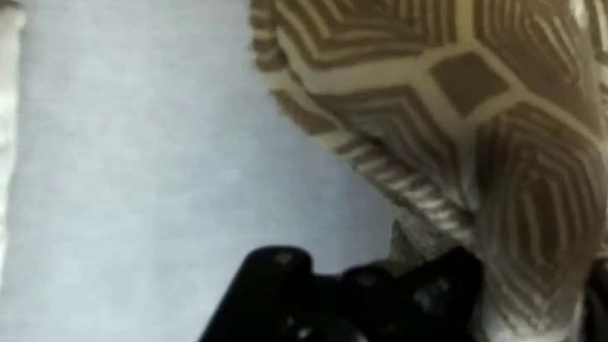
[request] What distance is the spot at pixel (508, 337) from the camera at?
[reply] Maybe 9.3 cm.
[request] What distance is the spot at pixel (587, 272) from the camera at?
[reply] Maybe 11.6 cm.
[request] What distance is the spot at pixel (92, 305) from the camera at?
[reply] Maybe 39.2 cm.
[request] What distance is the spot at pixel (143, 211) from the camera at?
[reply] Maybe 38.5 cm.
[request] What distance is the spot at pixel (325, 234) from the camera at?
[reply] Maybe 39.1 cm.
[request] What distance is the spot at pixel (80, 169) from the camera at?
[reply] Maybe 37.9 cm.
